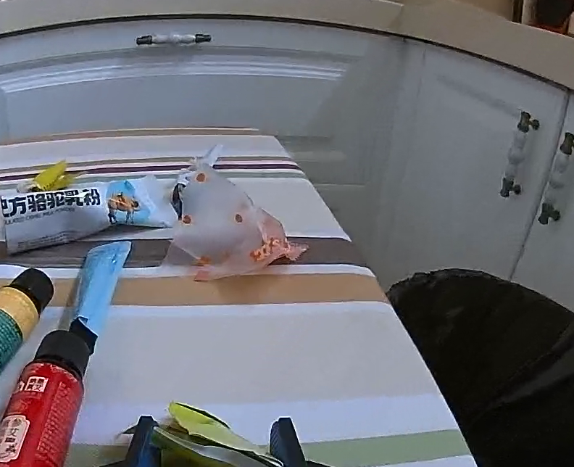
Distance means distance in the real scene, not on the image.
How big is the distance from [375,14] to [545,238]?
48.1 centimetres

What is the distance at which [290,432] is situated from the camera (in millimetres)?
103

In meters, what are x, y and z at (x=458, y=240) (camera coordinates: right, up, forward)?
(0.278, -0.002, 0.690)

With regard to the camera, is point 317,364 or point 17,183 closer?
point 317,364

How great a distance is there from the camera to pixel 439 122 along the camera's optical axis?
2.359 feet

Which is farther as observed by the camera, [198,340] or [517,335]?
[517,335]

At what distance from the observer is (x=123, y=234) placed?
9.62 inches

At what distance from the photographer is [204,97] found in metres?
0.750

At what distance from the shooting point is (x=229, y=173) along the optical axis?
34.2cm

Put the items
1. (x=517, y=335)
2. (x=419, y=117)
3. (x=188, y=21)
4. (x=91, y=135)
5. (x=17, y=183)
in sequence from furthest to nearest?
(x=419, y=117)
(x=188, y=21)
(x=91, y=135)
(x=517, y=335)
(x=17, y=183)

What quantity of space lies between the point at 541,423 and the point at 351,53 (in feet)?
2.187

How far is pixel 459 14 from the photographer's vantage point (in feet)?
1.939

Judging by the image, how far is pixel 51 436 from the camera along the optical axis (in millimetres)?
106

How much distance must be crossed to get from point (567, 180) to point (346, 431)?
48.1cm

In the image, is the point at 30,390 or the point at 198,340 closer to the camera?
the point at 30,390

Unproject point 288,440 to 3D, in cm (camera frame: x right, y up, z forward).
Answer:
(0.1, -4.9, 9.9)

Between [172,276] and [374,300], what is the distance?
0.099 m

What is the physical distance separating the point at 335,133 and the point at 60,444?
2.626 ft

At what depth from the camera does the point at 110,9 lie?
0.615 meters

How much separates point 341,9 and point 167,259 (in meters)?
0.662

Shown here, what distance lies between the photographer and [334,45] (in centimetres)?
76.1

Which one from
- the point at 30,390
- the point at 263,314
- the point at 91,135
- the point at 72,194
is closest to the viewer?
the point at 30,390

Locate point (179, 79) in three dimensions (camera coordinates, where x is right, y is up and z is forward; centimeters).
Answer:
(-17.3, 26.9, 72.2)
